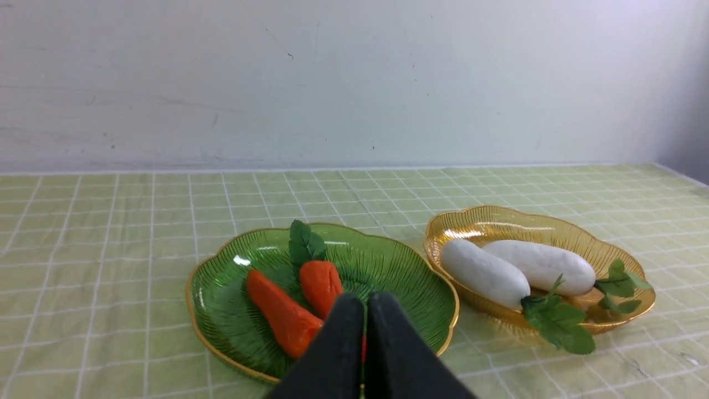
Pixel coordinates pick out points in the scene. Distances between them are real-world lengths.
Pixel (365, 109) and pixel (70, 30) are 43.0 cm apart.
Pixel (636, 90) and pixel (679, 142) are 20.3 cm apart.
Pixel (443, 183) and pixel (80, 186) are 54.3 cm apart.
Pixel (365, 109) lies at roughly 83.1 cm from the camera.
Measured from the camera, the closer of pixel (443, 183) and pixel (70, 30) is pixel (70, 30).
